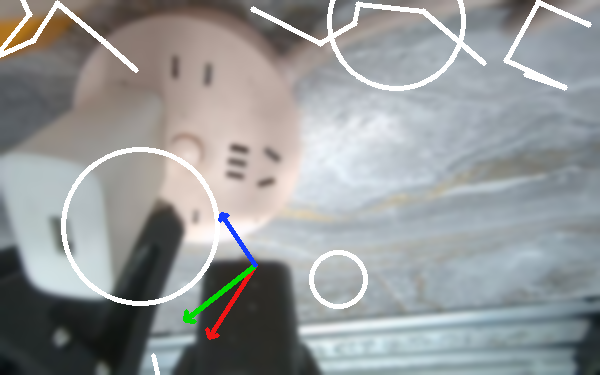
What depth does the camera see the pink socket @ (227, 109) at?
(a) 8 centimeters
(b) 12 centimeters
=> (b)
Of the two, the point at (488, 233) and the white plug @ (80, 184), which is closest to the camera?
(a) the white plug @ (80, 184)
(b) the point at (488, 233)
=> (a)
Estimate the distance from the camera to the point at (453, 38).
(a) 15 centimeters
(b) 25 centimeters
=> (a)
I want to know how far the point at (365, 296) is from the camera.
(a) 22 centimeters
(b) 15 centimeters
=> (a)
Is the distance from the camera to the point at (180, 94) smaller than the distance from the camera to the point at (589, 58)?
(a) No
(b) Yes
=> (b)
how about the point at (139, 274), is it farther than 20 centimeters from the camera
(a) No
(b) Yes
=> (a)
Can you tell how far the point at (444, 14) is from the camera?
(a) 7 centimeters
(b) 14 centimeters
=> (b)
